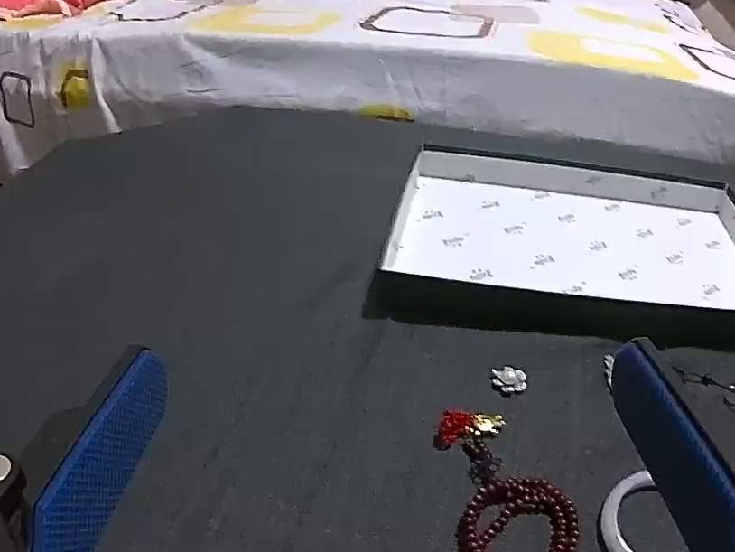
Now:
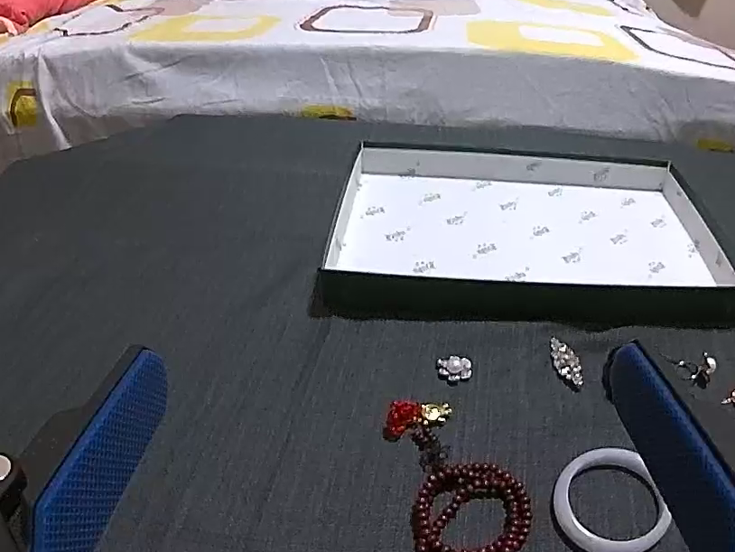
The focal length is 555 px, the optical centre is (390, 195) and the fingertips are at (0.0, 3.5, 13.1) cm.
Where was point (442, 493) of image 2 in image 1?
[490, 506]
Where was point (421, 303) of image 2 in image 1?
[477, 310]
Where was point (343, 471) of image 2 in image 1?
[391, 479]
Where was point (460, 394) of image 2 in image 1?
[513, 406]
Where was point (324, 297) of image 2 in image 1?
[380, 299]
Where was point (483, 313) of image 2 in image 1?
[539, 325]
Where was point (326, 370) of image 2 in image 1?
[378, 374]
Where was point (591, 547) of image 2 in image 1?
out of view
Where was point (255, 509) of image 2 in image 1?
[297, 514]
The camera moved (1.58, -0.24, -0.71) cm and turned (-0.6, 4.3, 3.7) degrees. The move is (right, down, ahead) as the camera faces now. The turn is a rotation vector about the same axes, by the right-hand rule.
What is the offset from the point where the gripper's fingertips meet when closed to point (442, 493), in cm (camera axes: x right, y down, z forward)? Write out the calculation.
Same point in image 1: (490, 506)
Lens distortion: too large to triangulate
Estimated depth ≈ 26.5 cm
Right of the camera ≈ 2.8 cm
Down from the camera ≈ 15.9 cm
Offset = (right, down, depth) - fingertips = (2.8, 15.9, 26.5) - (0.0, 3.5, 13.1) = (2.8, 12.4, 13.4) cm
Is that point where the fingertips would close? no
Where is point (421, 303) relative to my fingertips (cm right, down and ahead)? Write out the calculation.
Same point in image 1: (477, 310)
Lens distortion: too large to triangulate
Estimated depth ≈ 37.9 cm
Right of the camera = (x - centre x) × depth / focal length = (421 - 390) × 37.9 / 555 = 2.1 cm
Down from the camera = (y - centre y) × depth / focal length = (303 - 195) × 37.9 / 555 = 7.4 cm
Offset = (right, down, depth) - fingertips = (2.1, 7.4, 37.9) - (0.0, 3.5, 13.1) = (2.1, 3.9, 24.8) cm
Is that point where the fingertips would close? no
